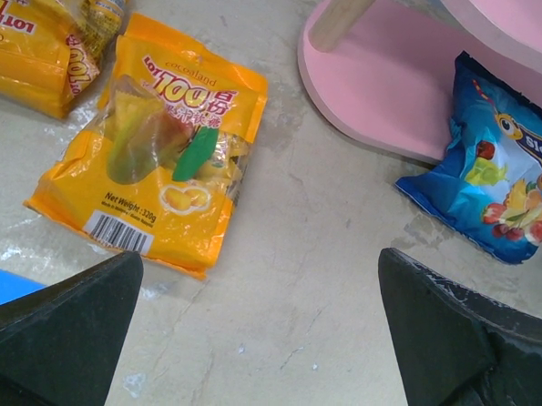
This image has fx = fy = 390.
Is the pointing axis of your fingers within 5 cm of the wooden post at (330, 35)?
No.
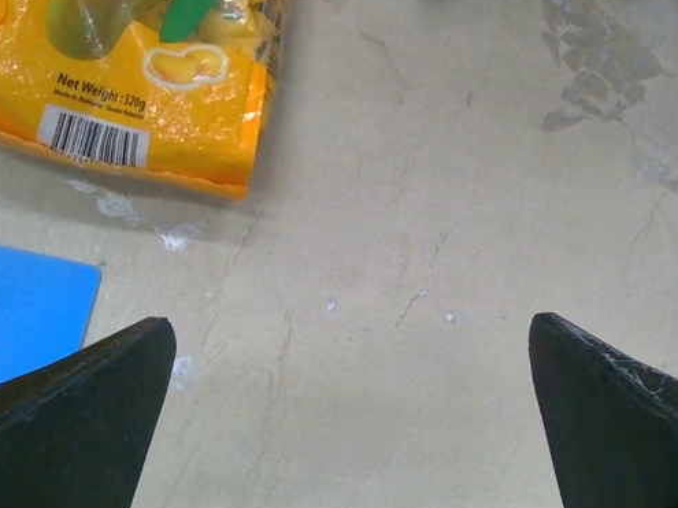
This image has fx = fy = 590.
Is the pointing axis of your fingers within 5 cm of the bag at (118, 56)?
No.
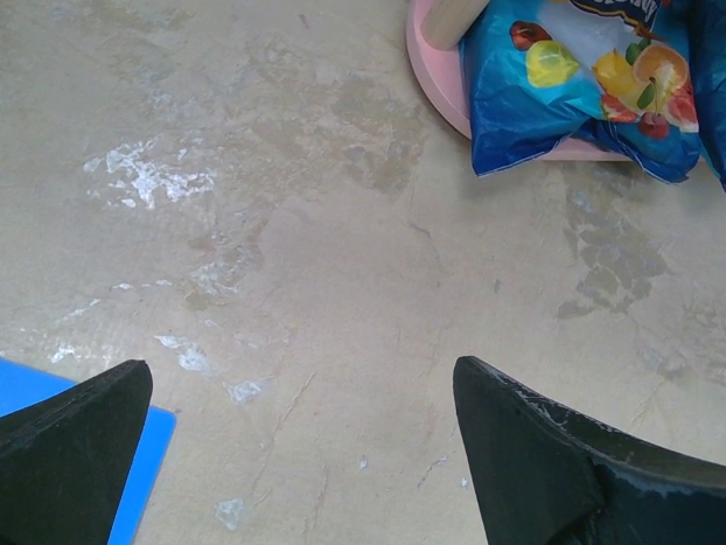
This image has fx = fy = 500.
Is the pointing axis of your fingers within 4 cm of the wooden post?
No.
